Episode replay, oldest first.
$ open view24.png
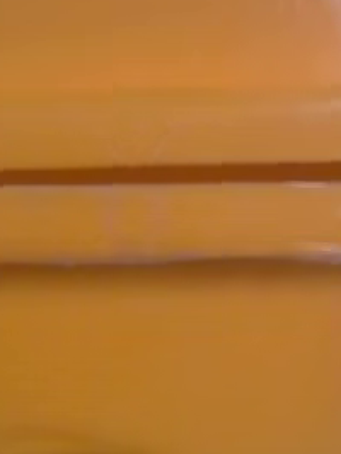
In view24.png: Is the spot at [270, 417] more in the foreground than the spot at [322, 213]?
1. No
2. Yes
1.

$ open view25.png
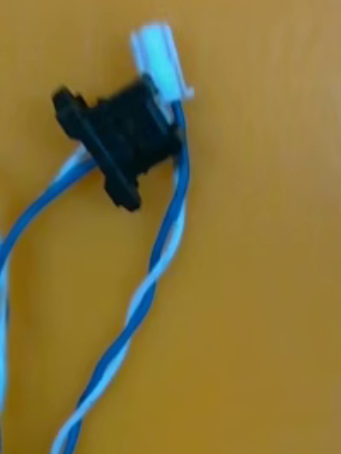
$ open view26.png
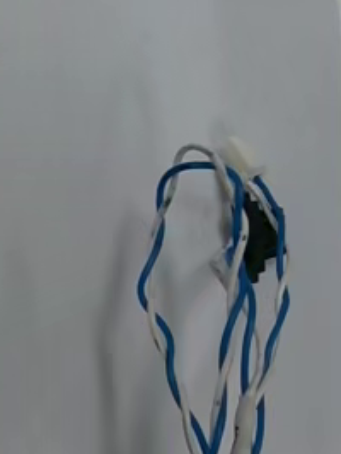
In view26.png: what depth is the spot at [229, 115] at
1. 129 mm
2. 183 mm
1.

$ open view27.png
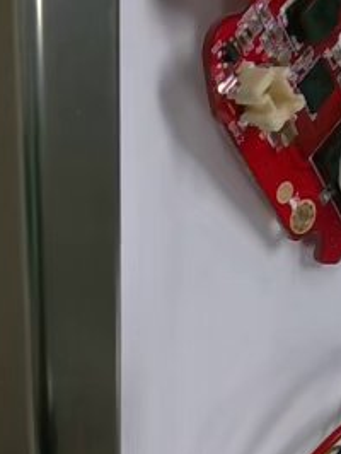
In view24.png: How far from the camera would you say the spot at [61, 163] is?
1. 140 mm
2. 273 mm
1.

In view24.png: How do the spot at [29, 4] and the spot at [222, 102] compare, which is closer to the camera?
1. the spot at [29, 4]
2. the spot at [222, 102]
2.

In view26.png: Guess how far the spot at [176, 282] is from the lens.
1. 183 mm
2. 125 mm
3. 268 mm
2.

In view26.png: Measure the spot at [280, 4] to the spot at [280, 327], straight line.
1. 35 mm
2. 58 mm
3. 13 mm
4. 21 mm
2.

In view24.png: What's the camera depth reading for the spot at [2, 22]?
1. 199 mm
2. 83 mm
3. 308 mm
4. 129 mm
1.

